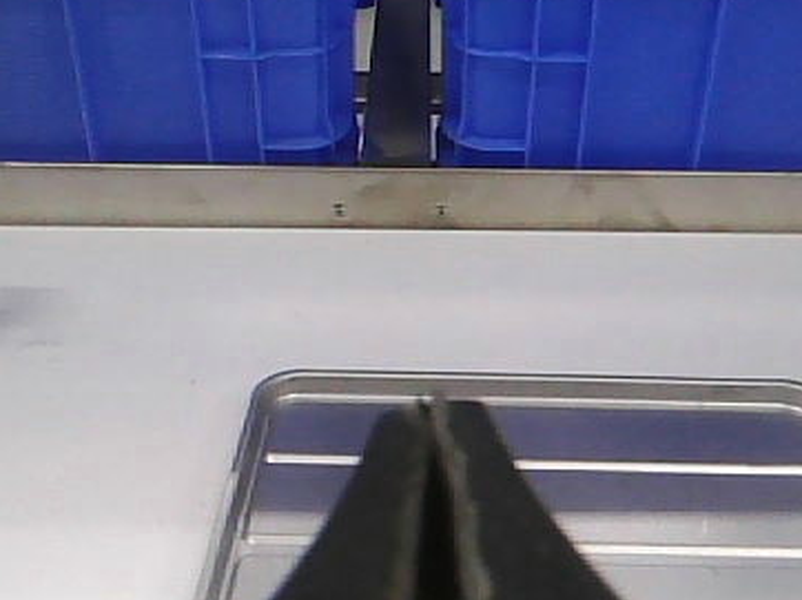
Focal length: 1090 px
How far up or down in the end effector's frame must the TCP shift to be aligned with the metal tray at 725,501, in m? down 0.177 meters
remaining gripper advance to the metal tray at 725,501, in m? 0.239 meters
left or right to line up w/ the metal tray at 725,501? right
